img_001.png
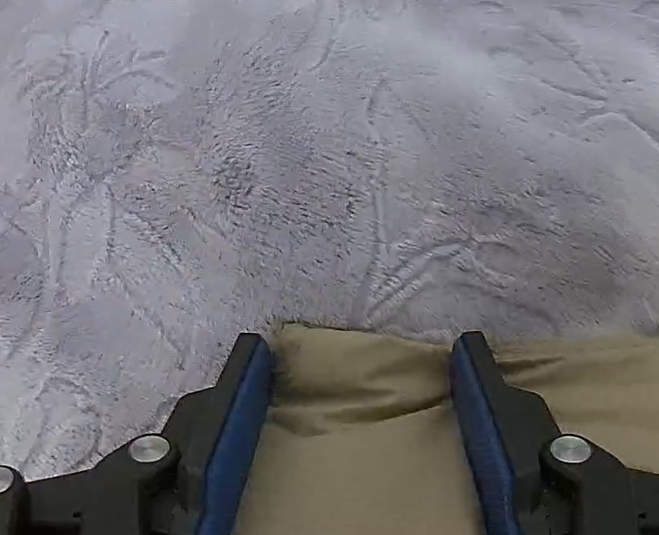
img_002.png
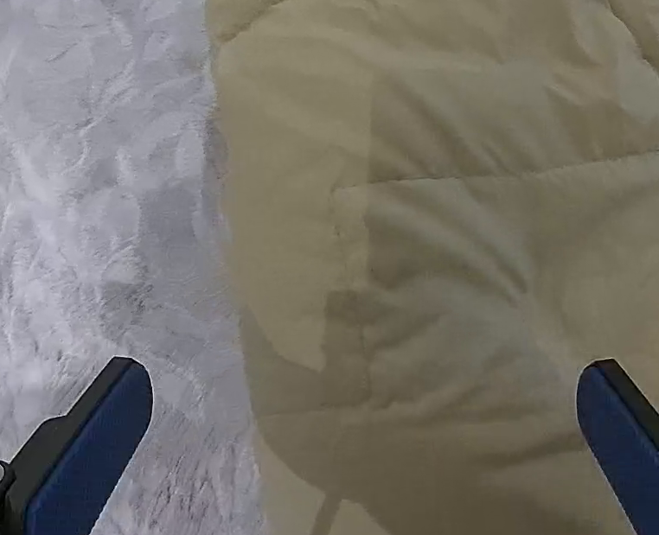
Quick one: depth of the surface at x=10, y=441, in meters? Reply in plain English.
The distance from the camera to the surface at x=10, y=441 is 0.21 metres.
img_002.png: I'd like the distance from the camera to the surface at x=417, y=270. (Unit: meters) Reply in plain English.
The distance from the camera to the surface at x=417, y=270 is 0.15 metres.
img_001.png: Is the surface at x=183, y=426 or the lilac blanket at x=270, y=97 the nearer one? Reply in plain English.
Looking at the surface at x=183, y=426 and the lilac blanket at x=270, y=97, what sits nearer the lens is the surface at x=183, y=426.
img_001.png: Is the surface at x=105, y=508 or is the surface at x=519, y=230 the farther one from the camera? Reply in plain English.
Looking at the surface at x=105, y=508 and the surface at x=519, y=230, the one further back is the surface at x=519, y=230.
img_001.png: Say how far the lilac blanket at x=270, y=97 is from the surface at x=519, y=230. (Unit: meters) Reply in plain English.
The distance from the lilac blanket at x=270, y=97 to the surface at x=519, y=230 is 0.07 metres.
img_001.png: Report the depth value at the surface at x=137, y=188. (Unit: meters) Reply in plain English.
Relative to the camera, the surface at x=137, y=188 sits at a depth of 0.13 metres.
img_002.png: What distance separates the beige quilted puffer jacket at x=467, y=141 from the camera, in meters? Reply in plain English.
In camera coordinates, the beige quilted puffer jacket at x=467, y=141 has a depth of 0.15 metres.
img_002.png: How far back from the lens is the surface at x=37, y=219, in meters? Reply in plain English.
The surface at x=37, y=219 has a depth from the camera of 0.25 metres.
